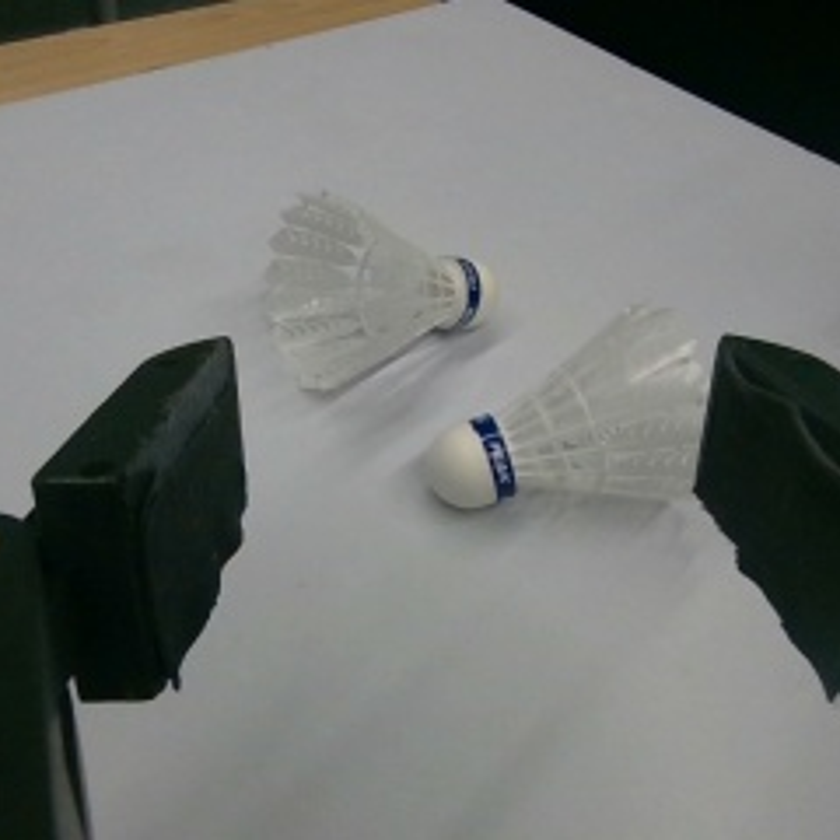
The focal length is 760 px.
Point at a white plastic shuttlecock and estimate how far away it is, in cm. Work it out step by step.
Location: (362, 292)
Edges: (334, 198), (401, 348)
Size in the image = sqrt((401 - 334)^2 + (348 - 198)^2) = 164 px
Real size: about 5.6 cm
Distance from the camera = focal length * real size / size in the image = 760 * 5.6 / 164 = 26.0 cm
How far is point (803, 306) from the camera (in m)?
0.34
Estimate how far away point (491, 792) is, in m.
0.18
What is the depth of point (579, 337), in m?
0.30
